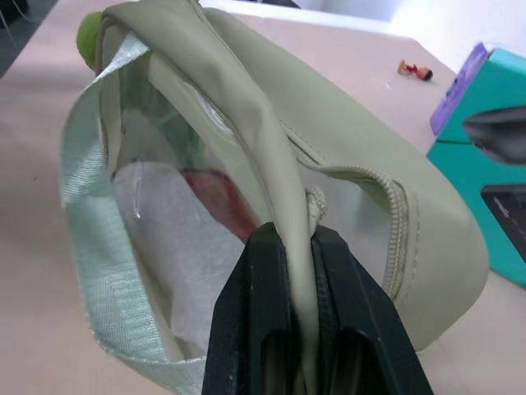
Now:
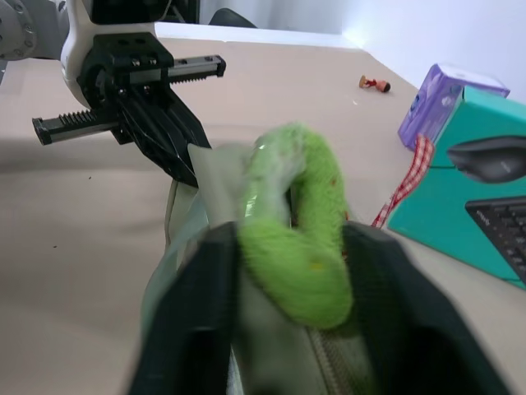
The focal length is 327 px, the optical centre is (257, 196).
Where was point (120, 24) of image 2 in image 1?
out of view
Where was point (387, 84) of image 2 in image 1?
[429, 71]
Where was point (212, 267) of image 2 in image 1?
on the gripper
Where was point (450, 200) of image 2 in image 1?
[464, 183]
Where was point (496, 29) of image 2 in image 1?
out of view
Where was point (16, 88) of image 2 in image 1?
[47, 39]
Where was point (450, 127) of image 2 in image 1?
[469, 93]
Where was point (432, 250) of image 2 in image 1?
hidden
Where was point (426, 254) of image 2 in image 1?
hidden
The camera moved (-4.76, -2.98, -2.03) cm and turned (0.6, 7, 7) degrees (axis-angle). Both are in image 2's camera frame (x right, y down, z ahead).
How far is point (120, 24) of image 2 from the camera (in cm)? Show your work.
Match in image 1: out of view, so can't triangulate
Depth by eye ≈ 19.2 cm
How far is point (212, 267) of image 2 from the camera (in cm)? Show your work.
Match in image 1: it moves with the camera, so can't triangulate
Depth by eye ≈ 7.3 cm
